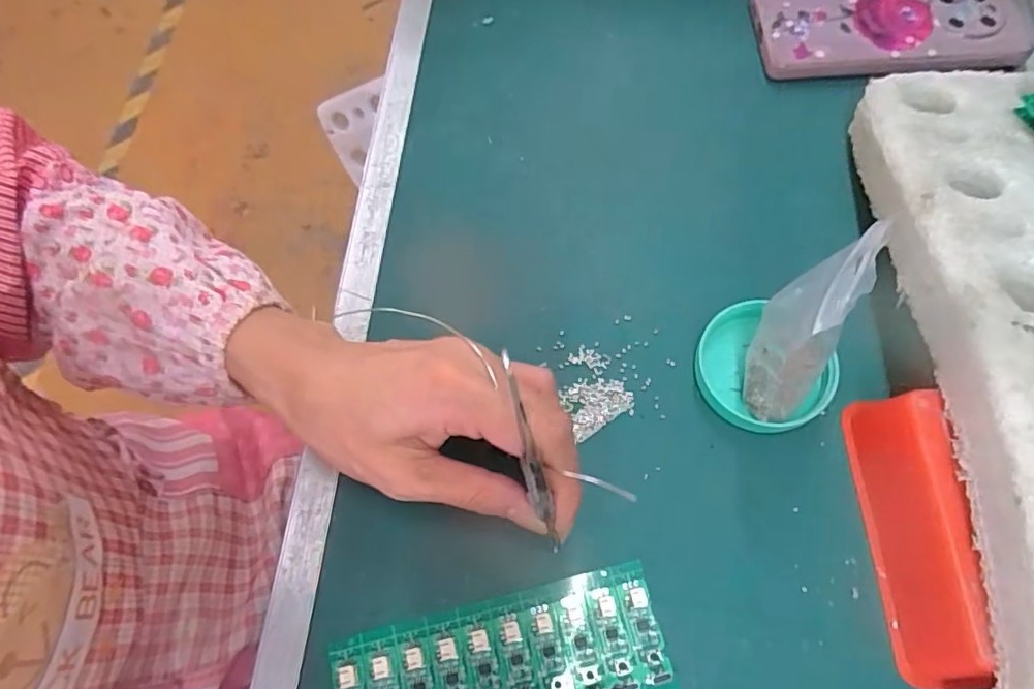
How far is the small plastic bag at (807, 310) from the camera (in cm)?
25.7
